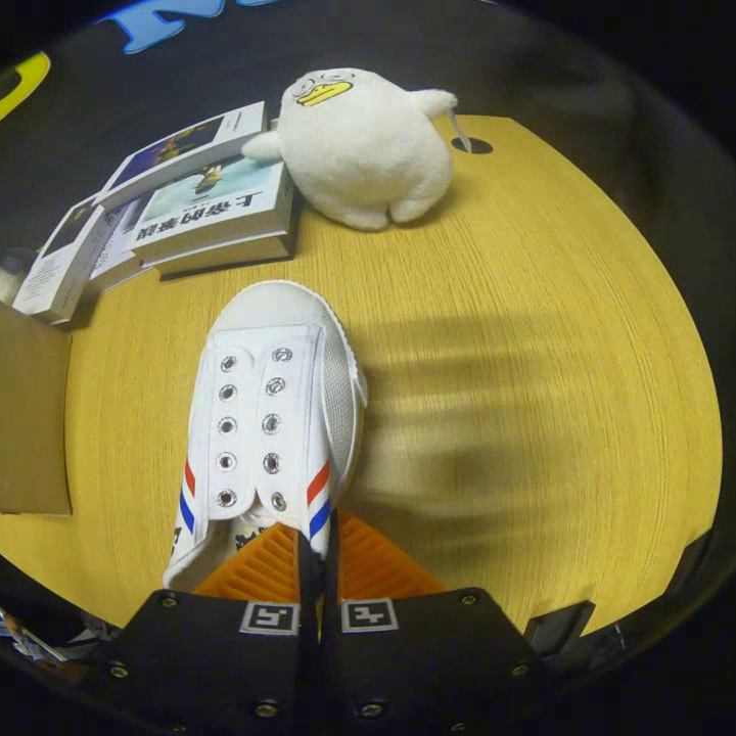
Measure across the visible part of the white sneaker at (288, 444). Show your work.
True size ≈ 7.1 cm
Edge pixels: (189, 428), (355, 455)
Size in pixels = √((355 - 189)² + (455 - 428)²) = 168 px
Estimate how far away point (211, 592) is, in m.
0.08
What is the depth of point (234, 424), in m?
0.13
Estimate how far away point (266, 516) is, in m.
0.12
